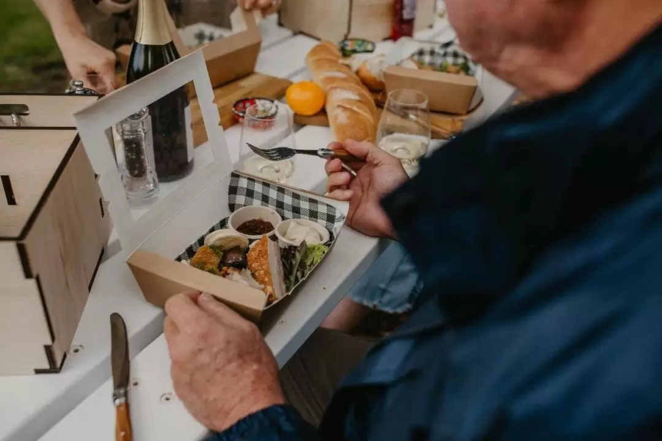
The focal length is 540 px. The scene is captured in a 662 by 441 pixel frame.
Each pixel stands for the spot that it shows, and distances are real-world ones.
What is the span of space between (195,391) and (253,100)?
0.69m

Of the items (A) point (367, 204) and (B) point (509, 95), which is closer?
(A) point (367, 204)

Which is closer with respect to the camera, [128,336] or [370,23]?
[128,336]

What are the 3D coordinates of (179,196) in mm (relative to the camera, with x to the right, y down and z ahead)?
(-224, -36, 803)

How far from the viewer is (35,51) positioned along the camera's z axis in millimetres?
1764

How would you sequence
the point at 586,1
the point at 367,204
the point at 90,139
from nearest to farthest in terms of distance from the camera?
the point at 586,1, the point at 90,139, the point at 367,204

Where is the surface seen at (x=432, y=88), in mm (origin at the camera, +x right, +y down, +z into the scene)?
(228, -297, 1218)

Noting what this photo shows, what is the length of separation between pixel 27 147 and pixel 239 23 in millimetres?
743

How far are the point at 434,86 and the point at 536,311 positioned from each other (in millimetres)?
919

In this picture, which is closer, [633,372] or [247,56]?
[633,372]

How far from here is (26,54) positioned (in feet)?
5.79

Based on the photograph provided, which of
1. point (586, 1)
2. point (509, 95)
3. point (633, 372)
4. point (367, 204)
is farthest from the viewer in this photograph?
point (509, 95)

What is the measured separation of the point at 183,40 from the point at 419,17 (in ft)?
2.62

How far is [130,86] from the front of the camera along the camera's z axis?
2.19ft

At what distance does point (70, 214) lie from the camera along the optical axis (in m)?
0.65

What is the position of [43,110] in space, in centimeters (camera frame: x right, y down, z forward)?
(-42, -16, 79)

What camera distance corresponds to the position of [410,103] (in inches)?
42.1

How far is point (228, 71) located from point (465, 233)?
3.18 ft

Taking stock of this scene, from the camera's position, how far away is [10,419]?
0.57 metres

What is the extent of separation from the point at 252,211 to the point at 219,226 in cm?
6

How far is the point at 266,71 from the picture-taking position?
139cm

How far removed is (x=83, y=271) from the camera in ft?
2.30

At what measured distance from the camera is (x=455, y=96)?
1.22 m
